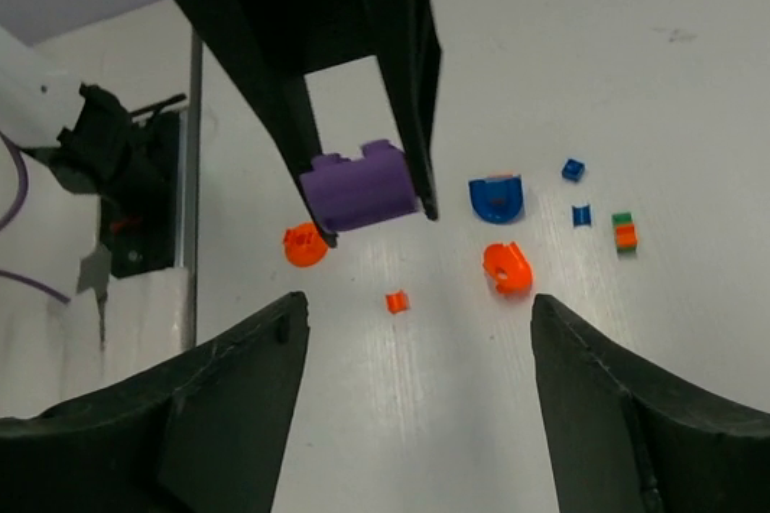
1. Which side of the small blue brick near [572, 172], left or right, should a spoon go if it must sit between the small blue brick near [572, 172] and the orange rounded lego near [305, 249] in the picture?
Left.
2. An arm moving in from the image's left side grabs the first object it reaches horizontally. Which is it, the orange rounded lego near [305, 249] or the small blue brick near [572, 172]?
The orange rounded lego.
